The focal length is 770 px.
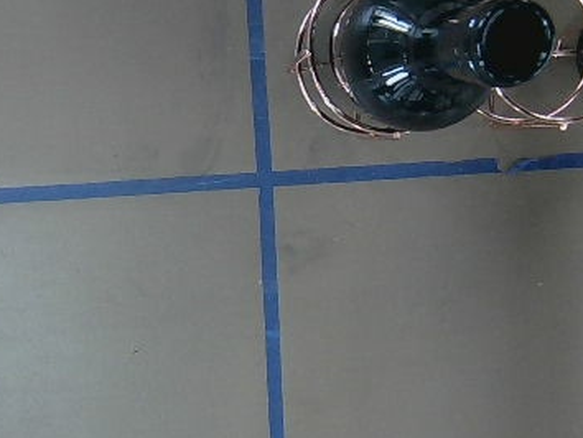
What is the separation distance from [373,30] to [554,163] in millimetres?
236

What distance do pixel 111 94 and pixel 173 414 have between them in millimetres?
217

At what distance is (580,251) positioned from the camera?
0.529 meters

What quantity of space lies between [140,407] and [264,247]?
0.138 m

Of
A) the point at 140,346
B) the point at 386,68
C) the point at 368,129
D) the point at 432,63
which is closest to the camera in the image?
the point at 432,63

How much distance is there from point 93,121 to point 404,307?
0.239 m

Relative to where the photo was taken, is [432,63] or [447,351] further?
[447,351]

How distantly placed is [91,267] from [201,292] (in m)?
0.075

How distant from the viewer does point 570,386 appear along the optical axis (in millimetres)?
538

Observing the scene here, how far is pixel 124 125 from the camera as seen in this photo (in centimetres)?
49.2

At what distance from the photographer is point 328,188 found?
50.9cm

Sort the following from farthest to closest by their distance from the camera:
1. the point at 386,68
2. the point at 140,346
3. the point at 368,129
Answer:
the point at 140,346
the point at 368,129
the point at 386,68

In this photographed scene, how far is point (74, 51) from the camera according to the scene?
48.4cm

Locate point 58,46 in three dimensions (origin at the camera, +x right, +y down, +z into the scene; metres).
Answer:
(-0.147, -0.108, 0.483)

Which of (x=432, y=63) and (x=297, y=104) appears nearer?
(x=432, y=63)

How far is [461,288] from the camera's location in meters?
0.524

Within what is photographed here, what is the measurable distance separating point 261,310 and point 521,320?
0.584 ft

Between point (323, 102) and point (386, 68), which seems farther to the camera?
point (323, 102)

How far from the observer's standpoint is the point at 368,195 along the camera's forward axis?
0.511 meters

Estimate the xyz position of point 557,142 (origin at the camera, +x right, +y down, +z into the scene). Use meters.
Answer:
(0.174, -0.050, 0.520)

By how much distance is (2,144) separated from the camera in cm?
48.5

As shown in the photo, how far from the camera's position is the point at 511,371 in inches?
20.98

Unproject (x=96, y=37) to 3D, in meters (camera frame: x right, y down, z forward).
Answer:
(-0.123, -0.114, 0.485)
